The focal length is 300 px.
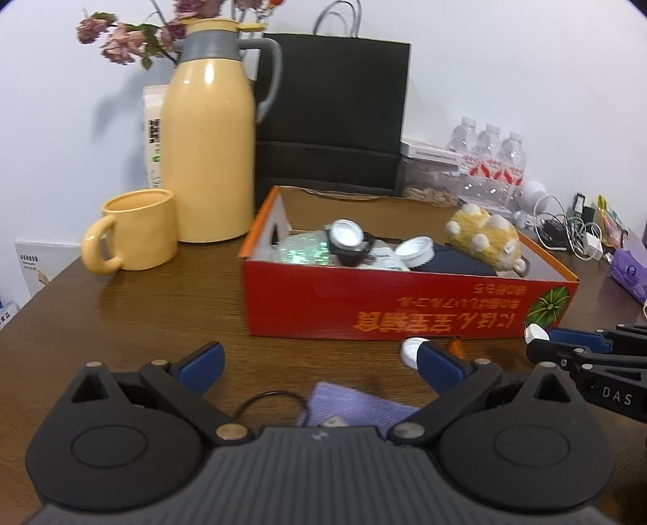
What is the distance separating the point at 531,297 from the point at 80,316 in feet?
1.428

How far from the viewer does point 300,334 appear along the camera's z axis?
239 mm

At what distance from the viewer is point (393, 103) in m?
0.430

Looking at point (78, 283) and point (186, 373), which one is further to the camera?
point (78, 283)

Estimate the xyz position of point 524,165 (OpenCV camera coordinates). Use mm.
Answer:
(449, -231, 527)

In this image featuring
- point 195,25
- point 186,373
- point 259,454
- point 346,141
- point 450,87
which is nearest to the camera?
point 259,454

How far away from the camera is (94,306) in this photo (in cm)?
24.6

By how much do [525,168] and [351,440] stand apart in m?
0.767

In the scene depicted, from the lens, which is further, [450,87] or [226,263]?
[450,87]

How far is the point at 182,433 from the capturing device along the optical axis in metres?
0.054

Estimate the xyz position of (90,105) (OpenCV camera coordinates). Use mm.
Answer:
(-577, -412, 502)

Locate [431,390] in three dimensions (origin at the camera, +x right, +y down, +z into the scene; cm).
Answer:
(8.2, 9.0, 20.2)

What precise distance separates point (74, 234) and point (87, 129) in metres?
0.316

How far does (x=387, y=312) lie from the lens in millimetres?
229

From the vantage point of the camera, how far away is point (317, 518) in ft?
0.118

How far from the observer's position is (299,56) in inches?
16.10

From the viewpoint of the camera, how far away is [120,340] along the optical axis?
0.214 meters

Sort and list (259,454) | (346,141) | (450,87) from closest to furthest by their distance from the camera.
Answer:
(259,454), (346,141), (450,87)

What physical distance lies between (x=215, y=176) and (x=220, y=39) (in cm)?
19.2

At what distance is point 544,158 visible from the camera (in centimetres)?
56.0

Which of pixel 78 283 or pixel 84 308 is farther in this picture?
pixel 78 283

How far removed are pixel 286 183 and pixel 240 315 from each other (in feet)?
0.995

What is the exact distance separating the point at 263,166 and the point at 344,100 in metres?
0.178
